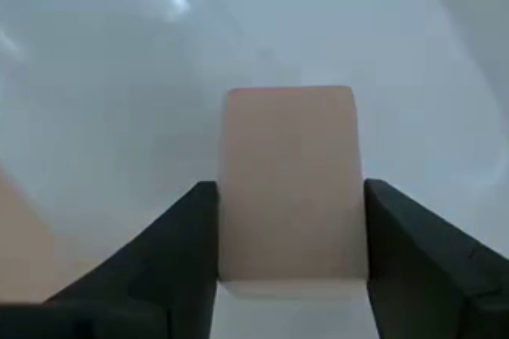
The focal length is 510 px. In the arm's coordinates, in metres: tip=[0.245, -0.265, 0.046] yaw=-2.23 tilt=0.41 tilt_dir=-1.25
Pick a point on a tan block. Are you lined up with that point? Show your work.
Tan block: at (290, 169)
Where the gripper would land: (282, 205)
Offset right in the picture ≈ -0.001 m
Offset up in the picture ≈ 0.009 m
Picture right, in the arm's axes = (cos(yaw), sin(yaw)) = (cos(-2.23), sin(-2.23)) = (-0.612, -0.790)
Picture up, in the arm's axes = (-sin(yaw), cos(yaw)) = (0.790, -0.612)
Move = offset right * picture right + offset up * picture up = -0.001 * (-0.612, -0.790) + 0.009 * (0.790, -0.612) = (0.008, -0.005) m
Target = tip + move = (0.245, -0.265) + (0.008, -0.005) = (0.253, -0.270) m
Distance to move = sqrt(0.008^2 + (-0.005)^2) = 0.009 m
Lined up (within 0.02 m)? 0.009 < 0.02, so yes
